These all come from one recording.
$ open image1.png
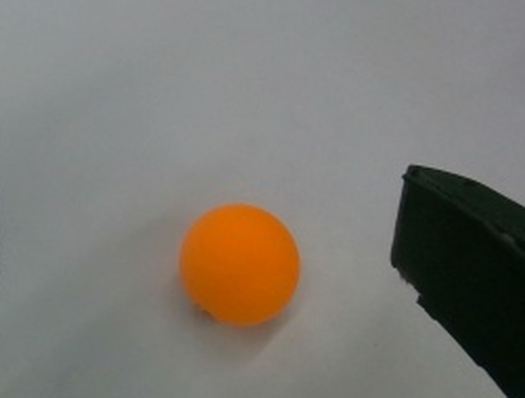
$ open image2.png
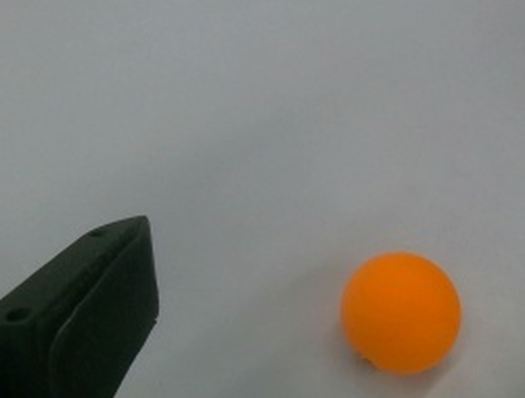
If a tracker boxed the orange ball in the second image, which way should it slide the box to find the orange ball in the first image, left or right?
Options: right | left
left
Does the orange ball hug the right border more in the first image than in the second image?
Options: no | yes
no
